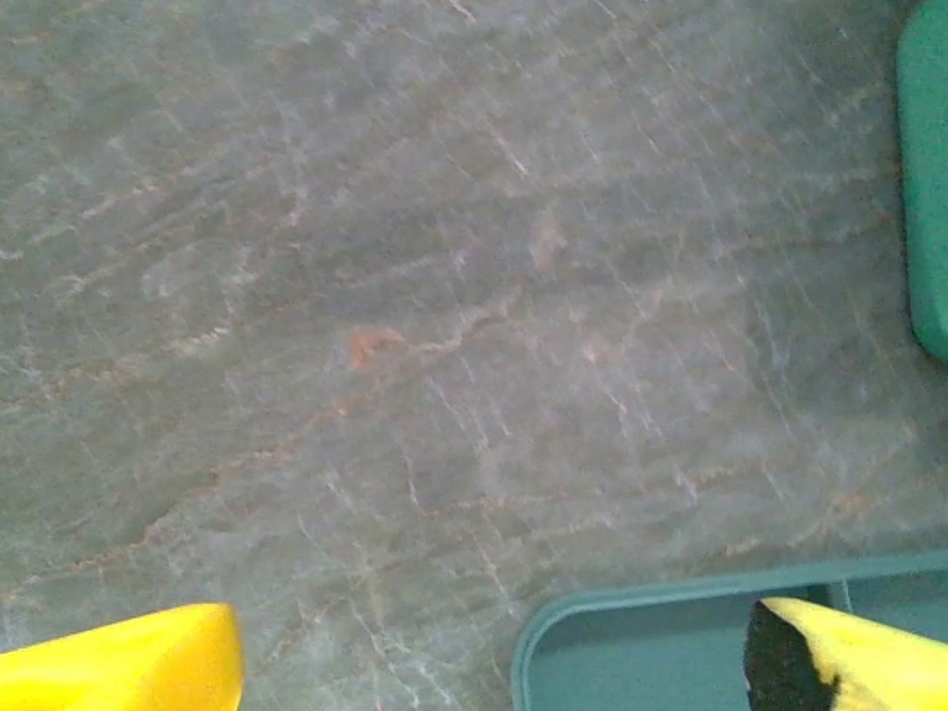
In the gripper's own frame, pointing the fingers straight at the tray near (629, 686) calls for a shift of 49 mm to the right and 122 mm down.
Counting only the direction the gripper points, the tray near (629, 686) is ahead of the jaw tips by 96 mm.
